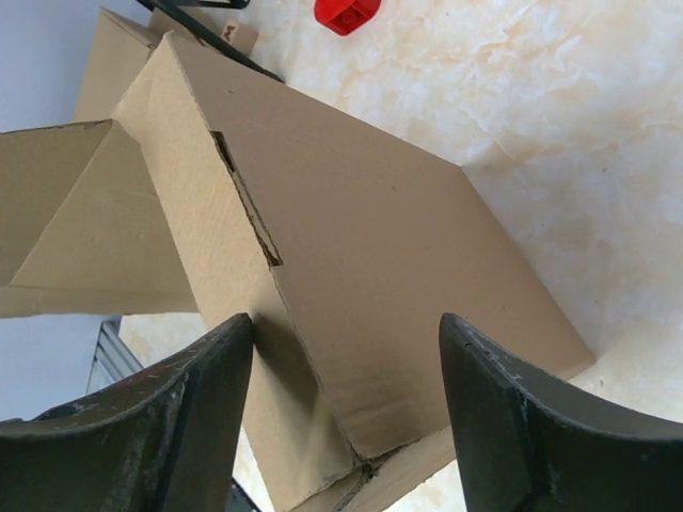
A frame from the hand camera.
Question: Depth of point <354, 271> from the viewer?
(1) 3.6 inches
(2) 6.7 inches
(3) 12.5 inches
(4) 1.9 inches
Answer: 2

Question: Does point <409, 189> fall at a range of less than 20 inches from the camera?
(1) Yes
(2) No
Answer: 1

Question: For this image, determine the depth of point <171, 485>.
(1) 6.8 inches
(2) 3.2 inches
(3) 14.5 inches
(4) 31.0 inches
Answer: 2

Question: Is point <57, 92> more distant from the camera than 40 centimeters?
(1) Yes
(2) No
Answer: 1

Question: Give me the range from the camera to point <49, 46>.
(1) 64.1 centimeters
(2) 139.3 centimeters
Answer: 1

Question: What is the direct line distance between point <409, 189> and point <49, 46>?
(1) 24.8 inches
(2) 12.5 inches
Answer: 1

